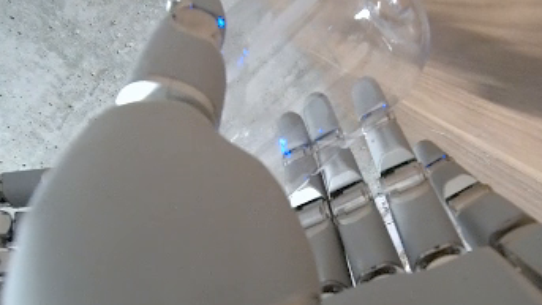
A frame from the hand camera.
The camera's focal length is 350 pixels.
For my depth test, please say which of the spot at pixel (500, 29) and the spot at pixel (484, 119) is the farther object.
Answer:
the spot at pixel (484, 119)
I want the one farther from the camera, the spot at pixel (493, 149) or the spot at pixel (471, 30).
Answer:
the spot at pixel (493, 149)
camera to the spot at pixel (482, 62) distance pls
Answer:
approx. 0.174 m
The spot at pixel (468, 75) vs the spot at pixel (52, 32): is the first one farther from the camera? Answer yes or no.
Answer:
no
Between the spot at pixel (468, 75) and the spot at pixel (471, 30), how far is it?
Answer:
approx. 0.035 m
